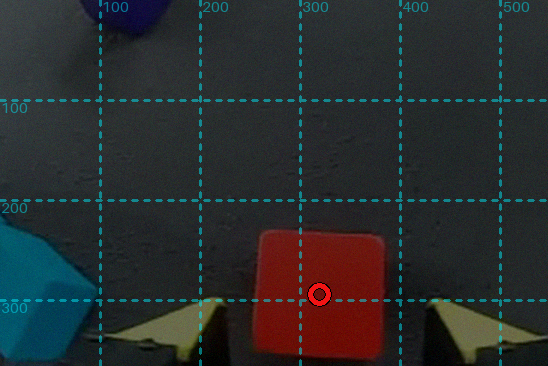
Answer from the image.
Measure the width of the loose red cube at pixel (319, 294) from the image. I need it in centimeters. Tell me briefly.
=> It measures about 3.1 centimeters.
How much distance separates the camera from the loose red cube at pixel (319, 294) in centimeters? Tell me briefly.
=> I'd say 10.1 centimeters.
